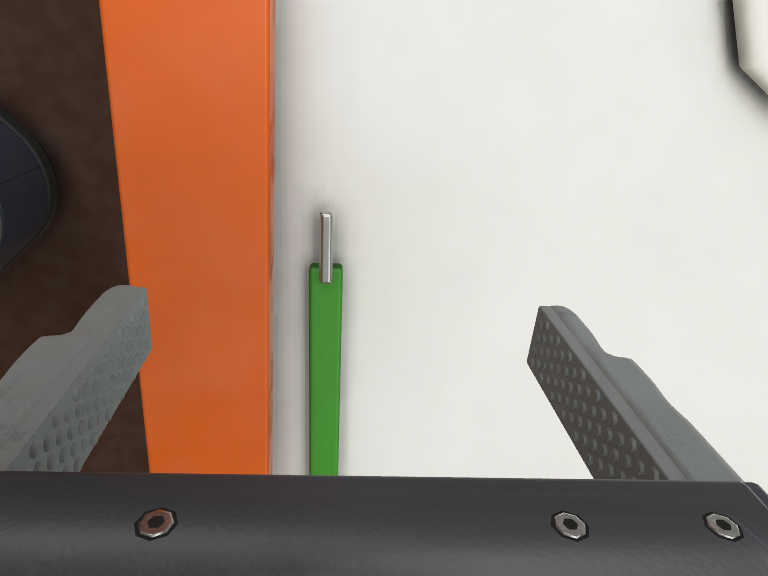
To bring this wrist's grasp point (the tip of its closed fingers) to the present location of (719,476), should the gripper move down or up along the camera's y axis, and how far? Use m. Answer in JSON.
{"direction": "down", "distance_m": 0.023}

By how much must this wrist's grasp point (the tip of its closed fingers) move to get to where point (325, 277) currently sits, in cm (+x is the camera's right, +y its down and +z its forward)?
(-1.6, -1.6, 9.5)

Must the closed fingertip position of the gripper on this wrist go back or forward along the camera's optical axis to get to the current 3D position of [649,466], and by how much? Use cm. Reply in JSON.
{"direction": "back", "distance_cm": 5.7}

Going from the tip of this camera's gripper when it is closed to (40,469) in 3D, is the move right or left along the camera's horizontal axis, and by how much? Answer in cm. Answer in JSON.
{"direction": "left", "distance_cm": 5.0}

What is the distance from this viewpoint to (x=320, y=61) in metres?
0.230

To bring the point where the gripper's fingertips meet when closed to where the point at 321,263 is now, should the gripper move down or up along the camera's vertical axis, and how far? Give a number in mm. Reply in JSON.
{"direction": "up", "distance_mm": 22}

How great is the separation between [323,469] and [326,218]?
0.145 m

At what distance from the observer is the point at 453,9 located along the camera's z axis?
0.226 metres

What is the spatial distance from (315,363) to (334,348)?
0.042ft

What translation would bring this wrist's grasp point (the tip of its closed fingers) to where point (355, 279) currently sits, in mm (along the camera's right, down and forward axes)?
(-3, -15, 109)

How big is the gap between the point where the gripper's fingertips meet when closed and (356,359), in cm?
13.0

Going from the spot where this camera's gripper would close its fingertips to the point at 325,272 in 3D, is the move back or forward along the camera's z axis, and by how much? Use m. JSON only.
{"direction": "forward", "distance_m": 0.094}

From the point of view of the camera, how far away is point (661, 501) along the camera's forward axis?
7.6cm

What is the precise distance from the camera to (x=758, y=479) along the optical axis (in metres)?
0.348

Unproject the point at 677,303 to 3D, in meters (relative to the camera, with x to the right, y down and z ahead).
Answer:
(0.153, 0.008, 0.291)

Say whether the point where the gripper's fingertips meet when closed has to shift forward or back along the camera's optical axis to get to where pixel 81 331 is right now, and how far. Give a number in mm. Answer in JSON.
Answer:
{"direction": "back", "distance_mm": 36}

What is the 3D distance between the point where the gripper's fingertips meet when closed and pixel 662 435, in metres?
0.086

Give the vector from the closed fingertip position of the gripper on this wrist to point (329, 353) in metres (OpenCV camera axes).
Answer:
(-0.017, 0.021, 0.115)

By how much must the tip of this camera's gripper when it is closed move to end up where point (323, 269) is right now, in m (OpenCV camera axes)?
(-0.017, -0.020, 0.093)
